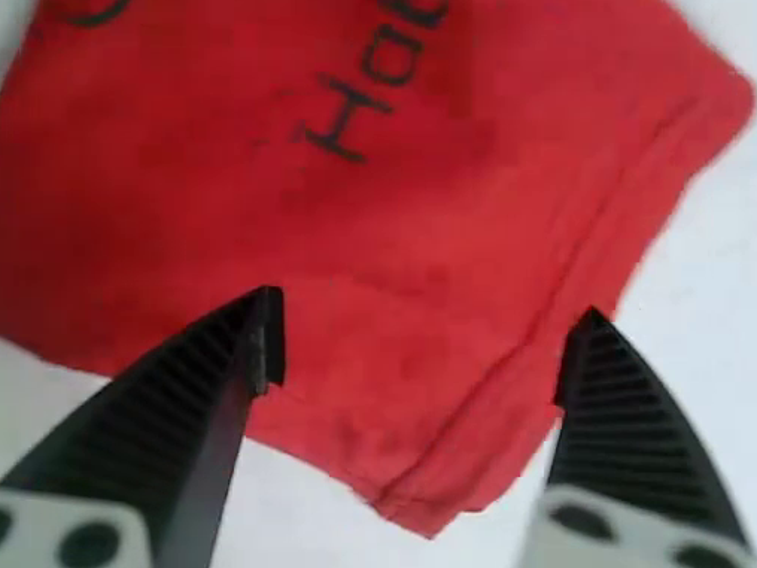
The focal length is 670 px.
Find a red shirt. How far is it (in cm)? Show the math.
Location: (336, 170)
Edges: (32, 22), (621, 297)
Size in pixels = sqrt((621 - 32)^2 + (297 - 22)^2) = 650 px
True size ≈ 16.2 cm
Depth = focal length * true size / size in pixels = 670 * 16.2 / 650 = 16.7 cm
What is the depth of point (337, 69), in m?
0.156
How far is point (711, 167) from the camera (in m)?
0.179
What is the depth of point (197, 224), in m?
0.167
